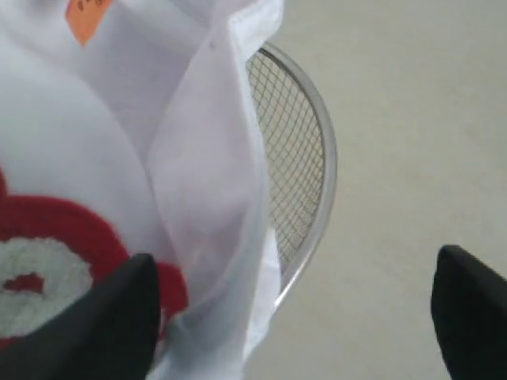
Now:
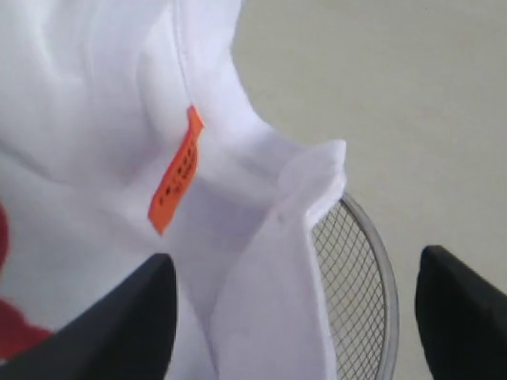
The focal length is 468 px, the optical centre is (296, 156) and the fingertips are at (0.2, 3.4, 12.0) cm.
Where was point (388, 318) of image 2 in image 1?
[327, 162]
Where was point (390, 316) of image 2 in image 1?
[329, 161]
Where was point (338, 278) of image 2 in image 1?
[280, 141]
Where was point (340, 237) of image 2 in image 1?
[280, 102]
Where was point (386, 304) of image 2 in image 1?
[325, 153]
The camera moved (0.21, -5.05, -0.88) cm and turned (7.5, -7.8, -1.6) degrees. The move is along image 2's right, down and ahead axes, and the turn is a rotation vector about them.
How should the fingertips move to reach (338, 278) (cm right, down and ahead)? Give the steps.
In image 1: (280, 141)
Lens distortion: small
Corrected for the turn = (280, 141) rotated by (-7.5, 7.8, 1.6) degrees = (344, 203)
Parallax in y = 203 − 278 = -75 px
Pixels from centre = 203 − 156 = 47 px
Depth = (focal length × move down − pixels from centre × move ahead) / parallax = (468 × (-5.05) − 47 × (-0.88)) / (-75) = (-2363.4 − (-41.36)) / (-75) = -2322.04 / (-75) = 31.0 cm
Right of the camera = (x − centre x) × depth / focal length = (338 − 296) × 31.0 / 468 = 2.8 cm
Down from the camera = (y − centre y) × depth / focal length = (278 − 156) × 31.0 / 468 = 8.1 cm
Offset = (right, down, depth) − fingertips = (2.8, 8.1, 31.0) − (0.2, 3.4, 12.0) = (2.6, 4.7, 19.0) cm
Between the fingers? no
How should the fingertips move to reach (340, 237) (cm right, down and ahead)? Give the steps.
In image 1: (280, 102)
Lens distortion: small
Corrected for the turn = (280, 102) rotated by (-7.5, 7.8, 1.6) degrees = (345, 164)
Parallax in y = 164 − 237 = -73 px
Pixels from centre = 164 − 156 = 8 px
Depth = (focal length × move down − pixels from centre × move ahead) / parallax = (468 × (-5.05) − 8 × (-0.88)) / (-73) = (-2363.4 − (-7.04)) / (-73) = -2356.36 / (-73) = 32.3 cm
Right of the camera = (x − centre x) × depth / focal length = (340 − 296) × 32.3 / 468 = 3.0 cm
Down from the camera = (y − centre y) × depth / focal length = (237 − 156) × 32.3 / 468 = 5.6 cm
Offset = (right, down, depth) − fingertips = (3.0, 5.6, 32.3) − (0.2, 3.4, 12.0) = (2.8, 2.2, 20.3) cm
Between the fingers? no
